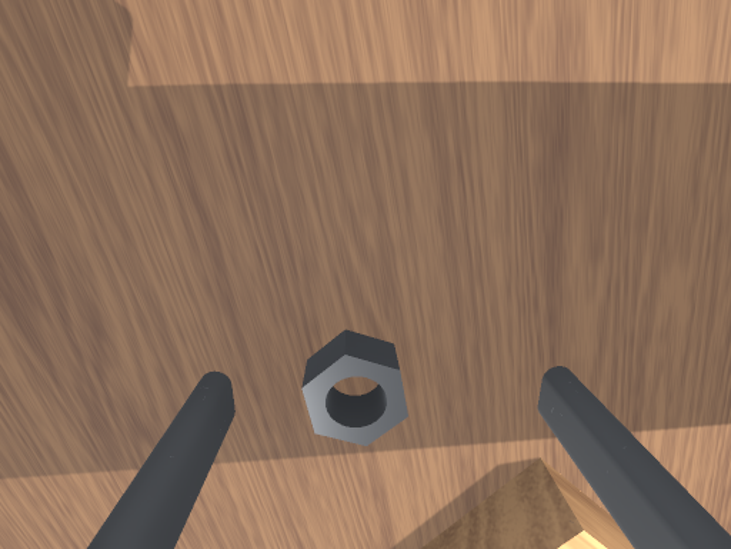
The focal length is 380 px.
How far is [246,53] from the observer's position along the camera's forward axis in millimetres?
105

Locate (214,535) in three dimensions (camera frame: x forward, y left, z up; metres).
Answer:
(0.166, 0.066, -0.113)

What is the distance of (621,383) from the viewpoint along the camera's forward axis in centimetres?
14.8

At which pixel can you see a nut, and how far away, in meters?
[350,409], 0.136 meters

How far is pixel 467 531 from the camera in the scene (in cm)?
16.2

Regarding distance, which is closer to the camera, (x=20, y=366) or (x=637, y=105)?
(x=637, y=105)

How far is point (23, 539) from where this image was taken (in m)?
0.162

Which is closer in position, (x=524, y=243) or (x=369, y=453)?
(x=524, y=243)

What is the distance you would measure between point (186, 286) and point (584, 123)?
0.445ft

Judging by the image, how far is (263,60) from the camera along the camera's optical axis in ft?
0.346

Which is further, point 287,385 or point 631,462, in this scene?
point 287,385

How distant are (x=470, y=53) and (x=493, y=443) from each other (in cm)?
14.1

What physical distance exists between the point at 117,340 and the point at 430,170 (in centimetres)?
12.1

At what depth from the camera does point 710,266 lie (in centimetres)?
13.2

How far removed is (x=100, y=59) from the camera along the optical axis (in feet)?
0.340

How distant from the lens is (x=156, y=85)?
106mm

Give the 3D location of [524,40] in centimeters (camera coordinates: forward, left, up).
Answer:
(10.7, -4.5, 6.5)

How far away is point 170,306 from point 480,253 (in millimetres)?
106
